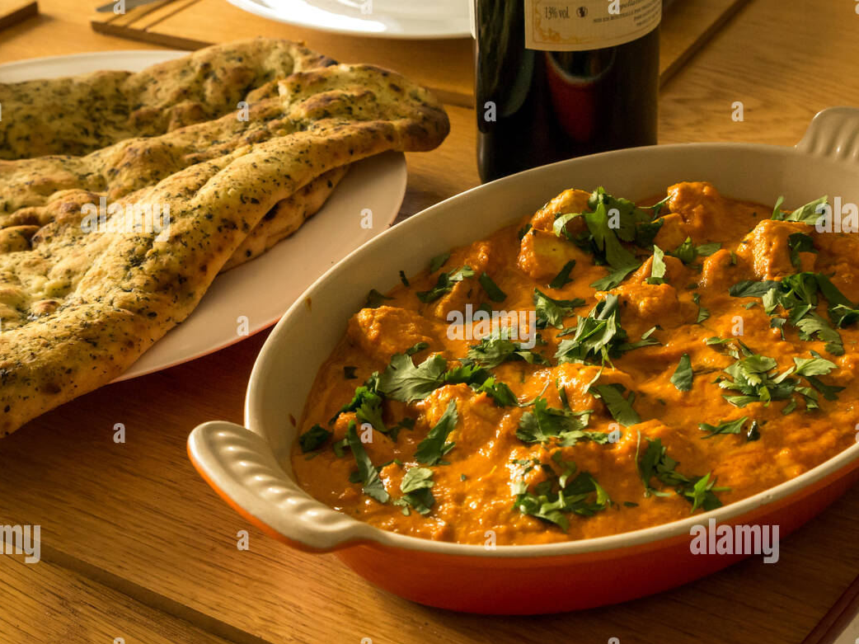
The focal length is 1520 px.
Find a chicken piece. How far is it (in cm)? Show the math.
Pixel: (391, 331)
Edge pixels: (347, 330), (438, 333)
Size in the image = √((438 − 347)² + (333 − 330)²) = 91 px
True size ≈ 3.6 cm
Depth = focal length × true size / size in the image = 1520 × 3.6 / 91 = 60.1 cm
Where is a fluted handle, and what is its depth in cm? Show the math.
Pixel: (267, 490)
Edge pixels: (190, 432), (349, 543)
Size in the image = √((349 − 190)² + (543 − 432)²) = 194 px
True size ≈ 6.3 cm
Depth = focal length × true size / size in the image = 1520 × 6.3 / 194 = 49.4 cm
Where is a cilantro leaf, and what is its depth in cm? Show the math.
Pixel: (673, 478)
Edge pixels: (636, 454), (720, 505)
Size in the image = √((720 − 636)² + (505 − 454)²) = 98 px
True size ≈ 3.5 cm
Depth = focal length × true size / size in the image = 1520 × 3.5 / 98 = 54.3 cm
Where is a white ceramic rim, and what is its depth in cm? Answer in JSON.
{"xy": [684, 525], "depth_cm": 48.4}
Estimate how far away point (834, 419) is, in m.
0.55
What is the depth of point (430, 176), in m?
0.80
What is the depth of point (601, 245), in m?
0.64
